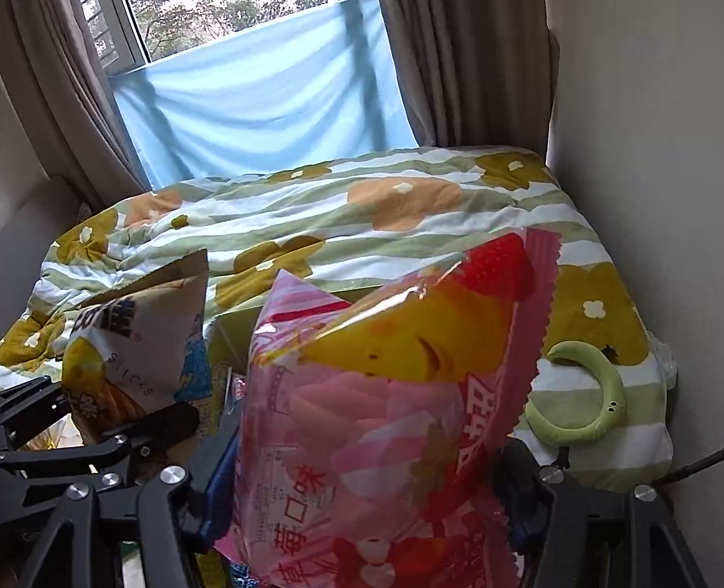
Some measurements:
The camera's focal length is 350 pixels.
The spot at (x=359, y=118) is at a depth of 1.30 meters.
The actual distance between the spot at (x=298, y=173) and the spot at (x=396, y=97) is close to 0.52 meters.
Taking depth into account, the spot at (x=251, y=148) and the spot at (x=344, y=232) are 0.82 meters apart.
The estimated depth of the spot at (x=251, y=148) from the camera is 1.36 meters.
distance from the spot at (x=93, y=198) to the spot at (x=508, y=284) is roughly 1.81 meters
The picture puts the spot at (x=508, y=284) at a depth of 0.08 meters.
The camera depth at the spot at (x=298, y=173) is 1.16 meters.
